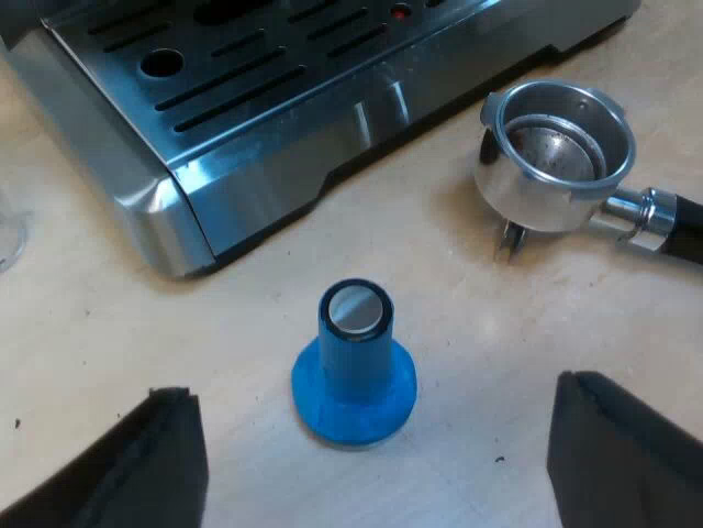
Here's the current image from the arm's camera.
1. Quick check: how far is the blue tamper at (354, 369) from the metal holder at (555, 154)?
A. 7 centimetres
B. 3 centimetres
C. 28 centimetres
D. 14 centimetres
D
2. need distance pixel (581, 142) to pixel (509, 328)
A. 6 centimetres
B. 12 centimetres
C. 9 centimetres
C
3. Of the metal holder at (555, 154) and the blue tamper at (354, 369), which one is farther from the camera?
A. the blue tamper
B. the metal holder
B
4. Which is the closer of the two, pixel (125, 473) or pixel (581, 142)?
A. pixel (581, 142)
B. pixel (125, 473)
B
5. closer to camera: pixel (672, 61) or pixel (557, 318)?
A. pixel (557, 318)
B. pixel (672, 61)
A
